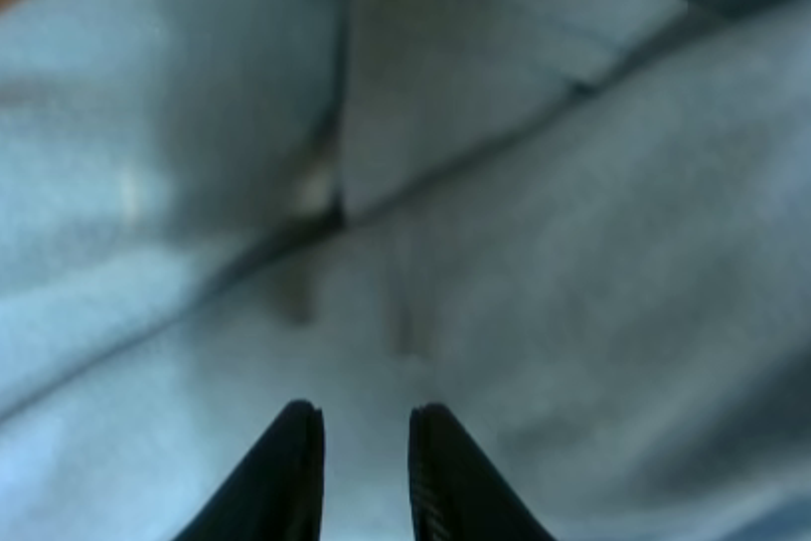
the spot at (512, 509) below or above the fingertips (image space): below
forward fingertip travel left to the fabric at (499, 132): 4 cm
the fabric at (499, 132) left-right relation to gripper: right
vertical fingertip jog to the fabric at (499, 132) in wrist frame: 4 cm up
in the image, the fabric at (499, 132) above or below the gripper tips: above
